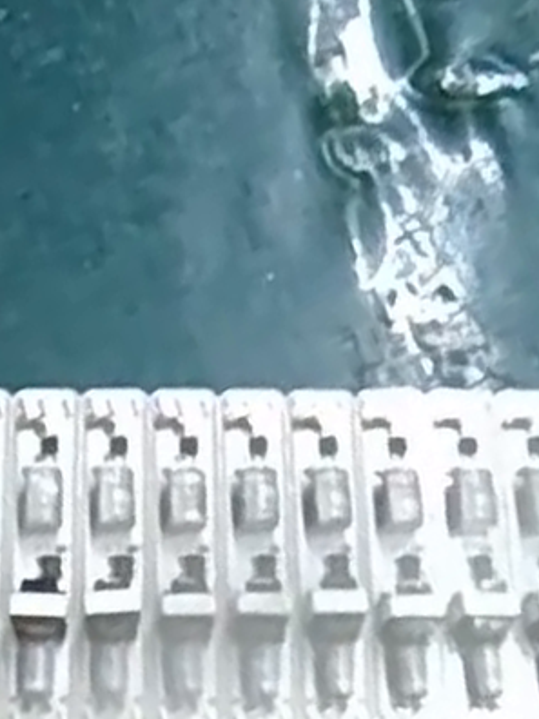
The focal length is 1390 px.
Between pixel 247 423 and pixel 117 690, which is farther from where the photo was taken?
pixel 247 423

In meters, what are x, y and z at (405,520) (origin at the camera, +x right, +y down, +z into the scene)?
(0.028, 0.033, 0.288)

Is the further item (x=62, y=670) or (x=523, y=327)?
(x=523, y=327)

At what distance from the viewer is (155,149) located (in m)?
0.33

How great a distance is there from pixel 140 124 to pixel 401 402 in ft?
0.29

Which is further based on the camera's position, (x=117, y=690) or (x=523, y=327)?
(x=523, y=327)

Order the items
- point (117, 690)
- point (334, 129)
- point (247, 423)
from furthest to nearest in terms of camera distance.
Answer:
1. point (334, 129)
2. point (247, 423)
3. point (117, 690)

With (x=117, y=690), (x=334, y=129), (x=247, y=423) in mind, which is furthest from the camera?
(x=334, y=129)

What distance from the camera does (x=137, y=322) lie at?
0.31 m

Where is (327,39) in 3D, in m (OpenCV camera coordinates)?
(0.013, -0.075, 0.340)

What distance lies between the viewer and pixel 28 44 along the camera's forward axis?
334 millimetres

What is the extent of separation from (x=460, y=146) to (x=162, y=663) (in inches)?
5.54

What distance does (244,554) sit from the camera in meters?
0.29

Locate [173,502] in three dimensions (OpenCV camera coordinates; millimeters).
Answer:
(-20, 29, 286)

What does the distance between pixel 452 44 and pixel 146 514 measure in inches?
5.52

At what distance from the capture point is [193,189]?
322 millimetres

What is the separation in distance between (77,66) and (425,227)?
9.1 cm

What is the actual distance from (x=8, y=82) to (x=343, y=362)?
105mm

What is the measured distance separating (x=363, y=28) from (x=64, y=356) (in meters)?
0.11

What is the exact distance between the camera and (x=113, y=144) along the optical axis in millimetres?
326

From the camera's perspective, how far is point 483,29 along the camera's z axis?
13.73 inches

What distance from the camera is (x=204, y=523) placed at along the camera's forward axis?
28.5cm

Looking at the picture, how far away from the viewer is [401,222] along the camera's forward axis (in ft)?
1.06
